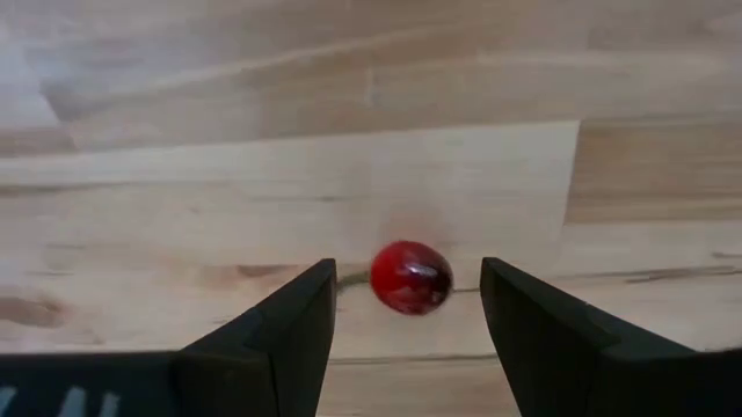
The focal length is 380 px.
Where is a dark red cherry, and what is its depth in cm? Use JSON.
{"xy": [412, 276], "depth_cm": 10.5}
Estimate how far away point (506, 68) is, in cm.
9.2
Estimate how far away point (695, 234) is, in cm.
11.1
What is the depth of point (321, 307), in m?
0.085
